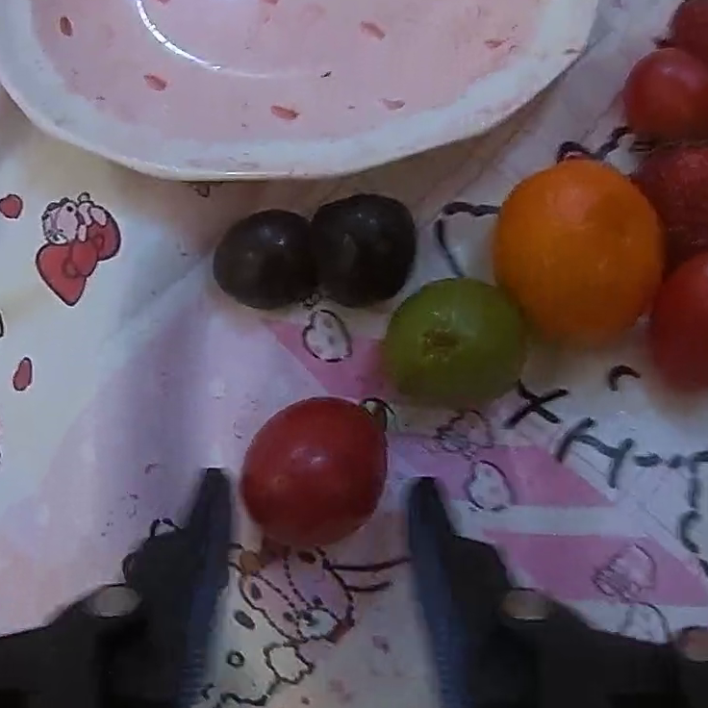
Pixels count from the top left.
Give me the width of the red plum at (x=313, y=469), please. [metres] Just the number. 0.029
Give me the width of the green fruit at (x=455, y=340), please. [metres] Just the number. 0.032
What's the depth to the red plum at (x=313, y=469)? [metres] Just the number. 0.107
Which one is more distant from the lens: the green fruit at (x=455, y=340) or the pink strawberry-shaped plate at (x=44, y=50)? pink strawberry-shaped plate
